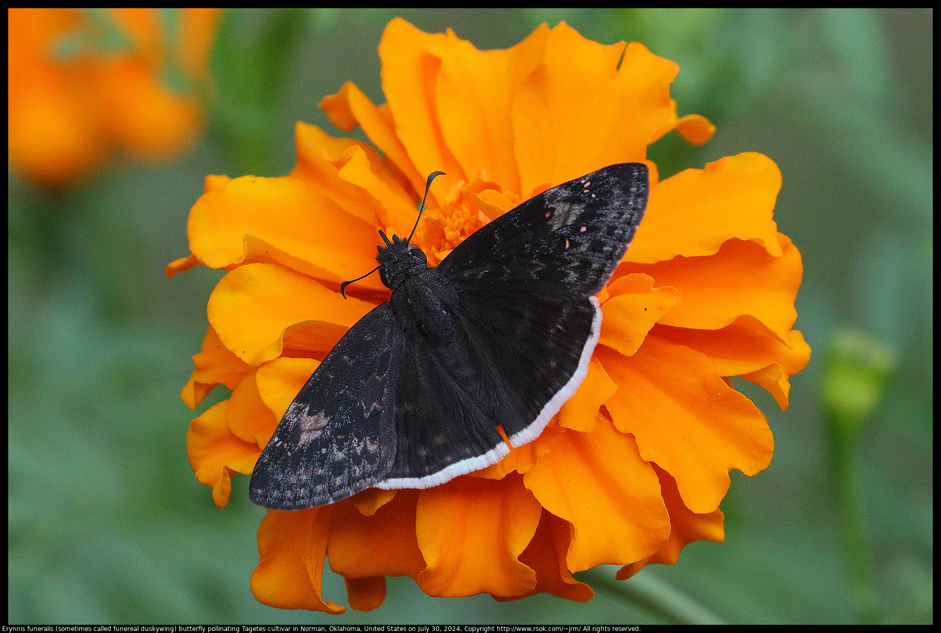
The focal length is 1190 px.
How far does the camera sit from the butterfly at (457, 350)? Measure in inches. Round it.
Its depth is about 4in.
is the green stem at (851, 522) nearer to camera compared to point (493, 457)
No
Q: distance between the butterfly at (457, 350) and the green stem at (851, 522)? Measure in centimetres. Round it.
It's about 5cm.
